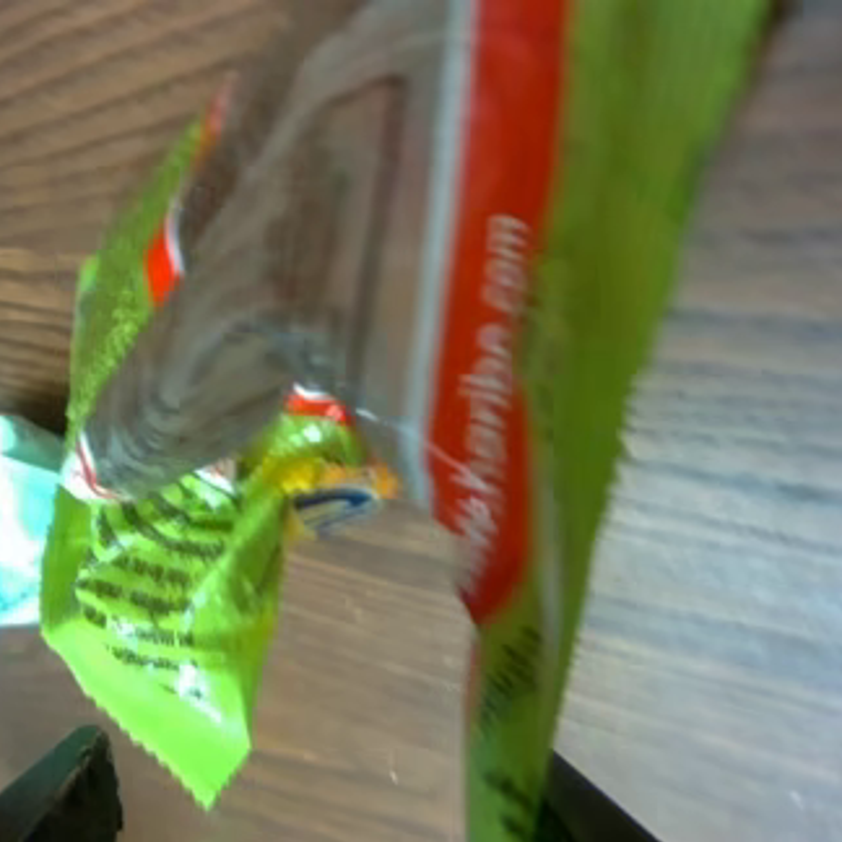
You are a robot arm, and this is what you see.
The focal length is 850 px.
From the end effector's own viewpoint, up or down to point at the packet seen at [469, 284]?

Move the hand up.

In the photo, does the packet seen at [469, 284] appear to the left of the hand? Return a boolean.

False

